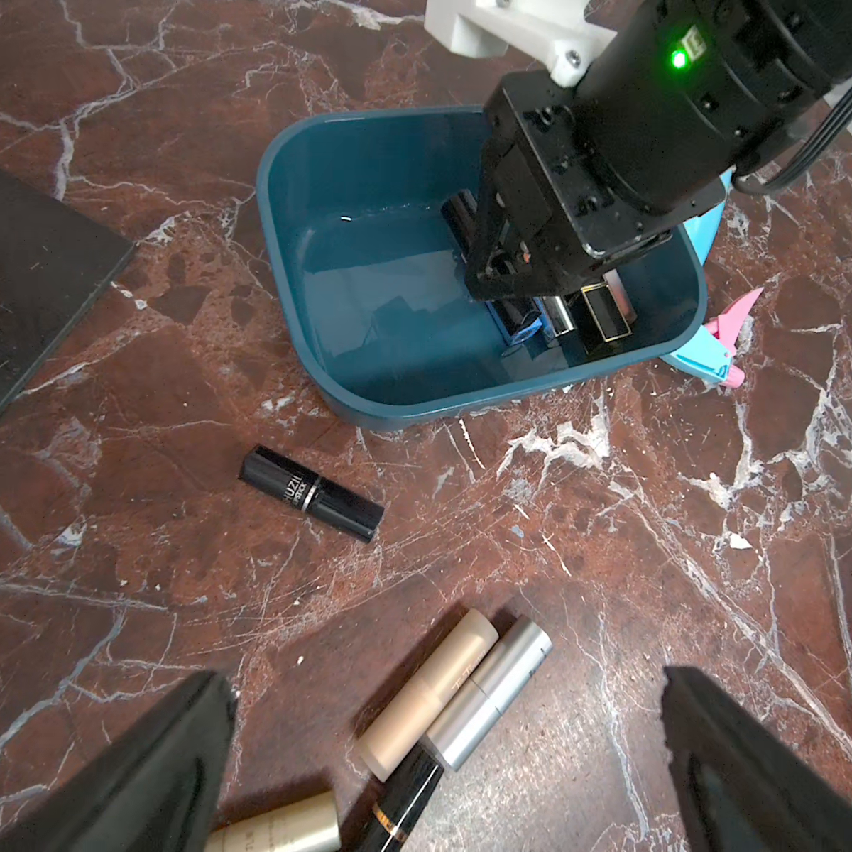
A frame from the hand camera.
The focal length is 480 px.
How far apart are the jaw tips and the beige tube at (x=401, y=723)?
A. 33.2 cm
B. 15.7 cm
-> B
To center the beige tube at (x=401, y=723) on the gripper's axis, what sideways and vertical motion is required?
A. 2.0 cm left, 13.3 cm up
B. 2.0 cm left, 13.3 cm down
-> B
